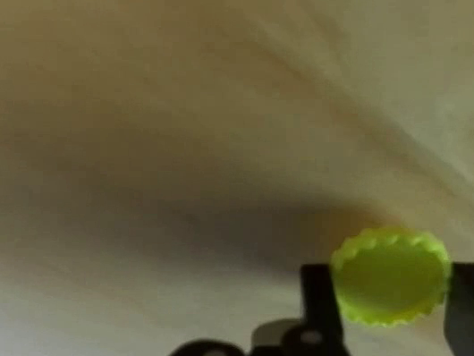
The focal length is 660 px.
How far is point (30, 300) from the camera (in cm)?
18.8
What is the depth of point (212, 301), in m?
0.190
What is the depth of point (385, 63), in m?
0.140
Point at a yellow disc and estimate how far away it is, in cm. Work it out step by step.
Pixel: (390, 277)
Opposite edges: (331, 276), (451, 276)
Apparent size = 451 − 331 = 120 px
Actual size ≈ 3.0 cm
Distance = focal length × actual size ÷ apparent size = 660 × 3.0 ÷ 120 = 16.5 cm
